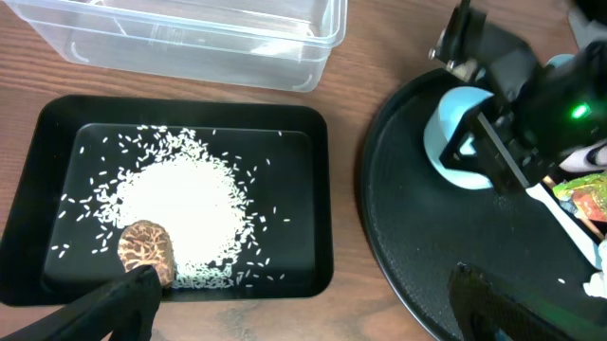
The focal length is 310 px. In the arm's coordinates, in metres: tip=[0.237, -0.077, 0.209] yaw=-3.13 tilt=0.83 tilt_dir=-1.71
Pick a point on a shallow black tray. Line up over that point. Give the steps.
Shallow black tray: at (437, 225)
Where the gripper would land: (268, 283)
Gap right in the image ≈ 0.181 m
Gap up in the image ≈ 0.061 m
Image right, in the arm's axes = (cos(yaw), sin(yaw)) = (cos(-3.13), sin(-3.13)) = (-1.000, -0.012)
Image up, in the arm's axes = (-sin(yaw), cos(yaw)) = (0.012, -1.000)
Move = gap right * image right + gap up * image up = 0.181 * (-1.000, -0.012) + 0.061 * (0.012, -1.000) = (-0.180, -0.063) m
Target = tip + move = (0.237, -0.077) + (-0.180, -0.063) = (0.057, -0.140) m
Length of the move = sqrt((-0.180)^2 + (-0.063)^2) = 0.191 m
Lined up before the move (within 0.02 m)? 0.191 >= 0.02, so no
